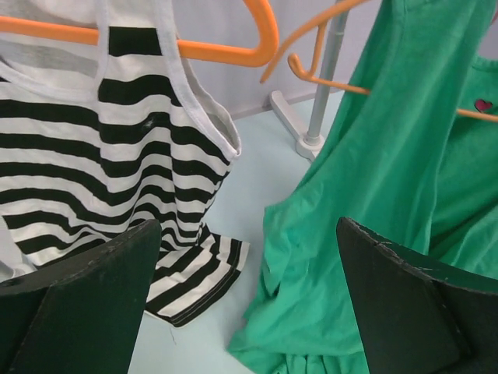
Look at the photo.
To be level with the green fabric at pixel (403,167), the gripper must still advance 12.6 centimeters.
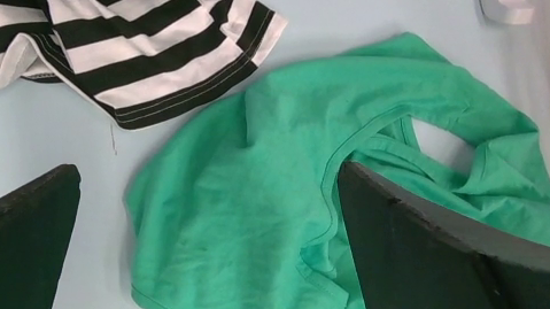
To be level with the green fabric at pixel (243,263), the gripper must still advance 3.8 centimeters.
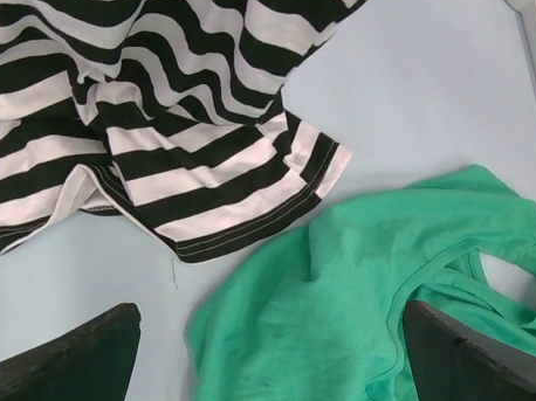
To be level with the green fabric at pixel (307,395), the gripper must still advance 4.2 centimeters.
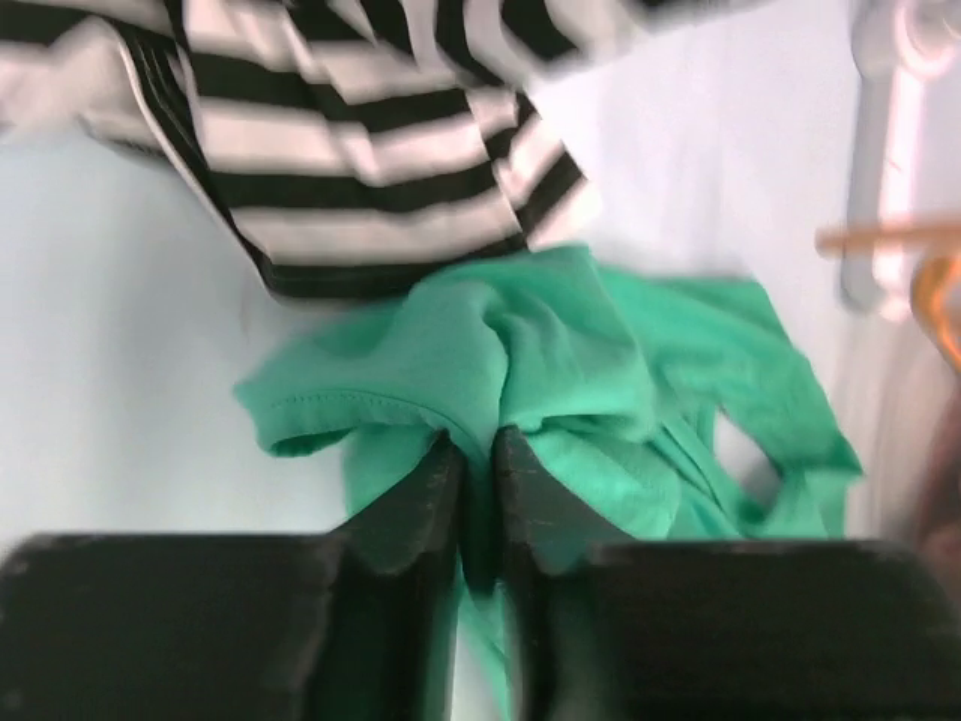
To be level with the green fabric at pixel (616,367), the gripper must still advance 2.7 centimeters.
